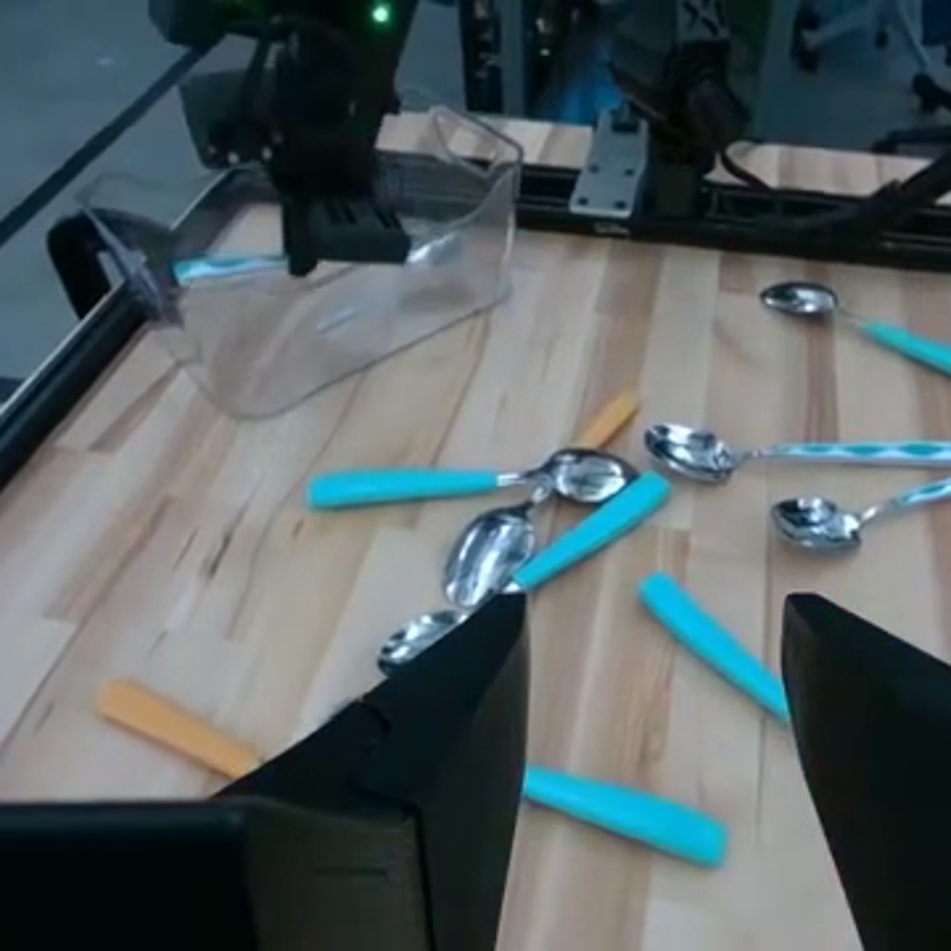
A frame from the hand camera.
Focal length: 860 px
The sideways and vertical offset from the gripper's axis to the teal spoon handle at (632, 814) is 1.2 cm to the right and 20.5 cm down.
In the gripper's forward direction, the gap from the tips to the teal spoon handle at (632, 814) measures 20.2 cm.
